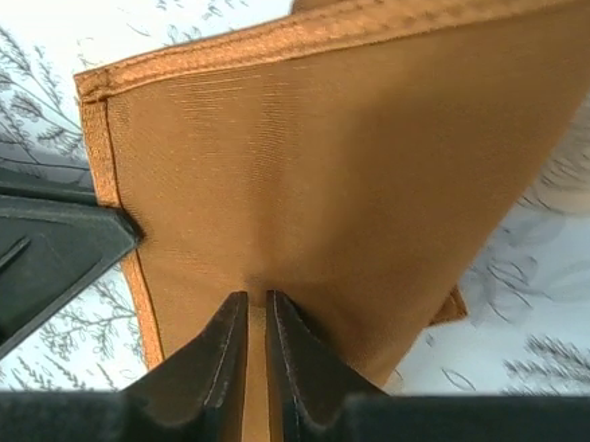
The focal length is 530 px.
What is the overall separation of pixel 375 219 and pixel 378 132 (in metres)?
0.02

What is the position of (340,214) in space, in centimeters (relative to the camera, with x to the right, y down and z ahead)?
(1.2, -0.2, 13.9)

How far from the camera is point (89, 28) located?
0.17m

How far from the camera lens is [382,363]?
15.5 centimetres

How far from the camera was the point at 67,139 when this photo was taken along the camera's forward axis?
0.19m

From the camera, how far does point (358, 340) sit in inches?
5.99

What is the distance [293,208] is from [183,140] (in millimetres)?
37

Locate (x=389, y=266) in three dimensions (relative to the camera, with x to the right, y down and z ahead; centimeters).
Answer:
(2.4, 1.2, 14.0)

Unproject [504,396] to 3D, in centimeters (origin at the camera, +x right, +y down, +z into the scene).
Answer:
(1.4, 1.1, 3.5)

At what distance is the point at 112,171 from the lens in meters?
0.16

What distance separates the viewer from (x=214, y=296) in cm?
16.4

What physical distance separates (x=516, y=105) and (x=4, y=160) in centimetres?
19.7

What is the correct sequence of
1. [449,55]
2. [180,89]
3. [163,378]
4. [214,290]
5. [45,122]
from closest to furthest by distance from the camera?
[163,378] → [449,55] → [180,89] → [214,290] → [45,122]

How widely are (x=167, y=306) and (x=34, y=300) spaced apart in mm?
43

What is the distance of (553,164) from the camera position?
122 millimetres

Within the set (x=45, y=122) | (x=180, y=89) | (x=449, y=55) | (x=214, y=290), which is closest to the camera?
(x=449, y=55)

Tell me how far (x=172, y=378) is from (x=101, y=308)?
158mm

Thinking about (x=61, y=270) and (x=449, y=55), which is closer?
(x=449, y=55)

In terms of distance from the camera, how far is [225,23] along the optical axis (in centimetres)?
14.3

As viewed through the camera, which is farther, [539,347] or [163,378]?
[539,347]

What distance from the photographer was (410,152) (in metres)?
0.13

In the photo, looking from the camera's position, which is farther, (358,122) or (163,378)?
(358,122)
